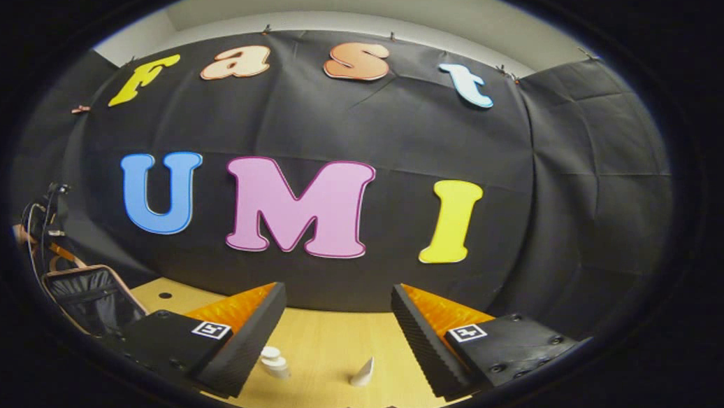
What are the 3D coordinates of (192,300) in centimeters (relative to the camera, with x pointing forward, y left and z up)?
(49.6, 61.6, -40.3)

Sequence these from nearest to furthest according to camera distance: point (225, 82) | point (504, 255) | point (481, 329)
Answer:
1. point (481, 329)
2. point (225, 82)
3. point (504, 255)

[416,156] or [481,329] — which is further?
[416,156]

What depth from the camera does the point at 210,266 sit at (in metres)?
0.502

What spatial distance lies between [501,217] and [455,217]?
0.229 meters

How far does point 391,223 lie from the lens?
22.04 inches

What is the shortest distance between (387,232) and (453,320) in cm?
47.8

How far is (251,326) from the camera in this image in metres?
0.072

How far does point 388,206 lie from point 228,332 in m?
0.512

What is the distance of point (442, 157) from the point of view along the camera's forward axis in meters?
0.560

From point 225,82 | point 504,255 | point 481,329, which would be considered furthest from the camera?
point 504,255

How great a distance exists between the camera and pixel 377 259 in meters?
0.571

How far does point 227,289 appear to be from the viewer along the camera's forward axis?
0.526 meters

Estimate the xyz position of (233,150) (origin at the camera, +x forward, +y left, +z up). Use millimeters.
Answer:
(463, 333, 168)

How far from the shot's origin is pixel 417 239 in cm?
58.0

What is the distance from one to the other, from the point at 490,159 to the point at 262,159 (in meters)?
0.694

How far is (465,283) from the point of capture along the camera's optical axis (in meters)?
0.645

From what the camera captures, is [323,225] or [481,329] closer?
[481,329]

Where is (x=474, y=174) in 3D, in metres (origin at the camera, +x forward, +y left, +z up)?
(0.585, -0.358, 0.108)

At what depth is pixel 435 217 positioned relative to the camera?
57.8cm

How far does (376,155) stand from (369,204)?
14.4 centimetres

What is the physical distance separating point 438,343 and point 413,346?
27mm
